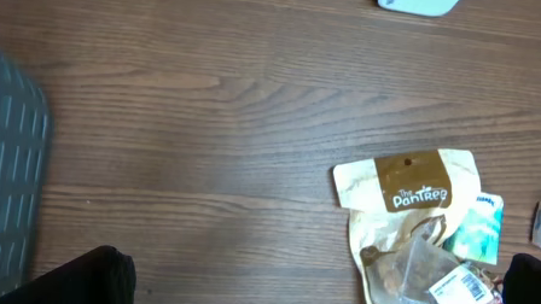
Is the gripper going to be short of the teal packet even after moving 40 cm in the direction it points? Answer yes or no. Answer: no
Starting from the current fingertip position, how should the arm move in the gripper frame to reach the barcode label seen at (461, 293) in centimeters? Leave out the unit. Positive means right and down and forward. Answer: (+14.0, +22.6, +19.4)
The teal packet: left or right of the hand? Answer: right
